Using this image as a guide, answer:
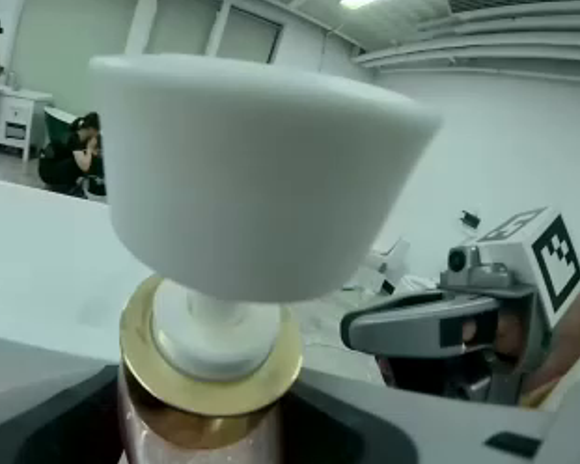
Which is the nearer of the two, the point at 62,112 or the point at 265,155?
the point at 265,155

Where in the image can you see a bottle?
(207, 457)

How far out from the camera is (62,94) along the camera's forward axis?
2.507 metres

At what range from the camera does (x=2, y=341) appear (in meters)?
0.287

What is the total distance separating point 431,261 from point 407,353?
3.043 metres

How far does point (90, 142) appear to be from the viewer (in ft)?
5.988

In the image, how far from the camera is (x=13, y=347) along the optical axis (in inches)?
11.82

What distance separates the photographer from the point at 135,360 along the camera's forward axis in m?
0.069

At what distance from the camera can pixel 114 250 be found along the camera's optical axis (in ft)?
3.126

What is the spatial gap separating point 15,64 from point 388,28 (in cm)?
466.8

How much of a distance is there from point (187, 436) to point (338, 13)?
13.638 ft

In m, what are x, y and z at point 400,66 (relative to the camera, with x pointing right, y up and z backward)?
(1.568, 2.116, -3.578)

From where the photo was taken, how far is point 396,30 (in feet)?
10.211

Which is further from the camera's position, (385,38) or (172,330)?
(385,38)

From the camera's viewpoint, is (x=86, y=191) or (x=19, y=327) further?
(x=86, y=191)

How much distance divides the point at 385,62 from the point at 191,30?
2522mm

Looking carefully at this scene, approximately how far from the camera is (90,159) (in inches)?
72.69

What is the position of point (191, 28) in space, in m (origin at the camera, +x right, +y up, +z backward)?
(-1.069, 2.646, -3.014)
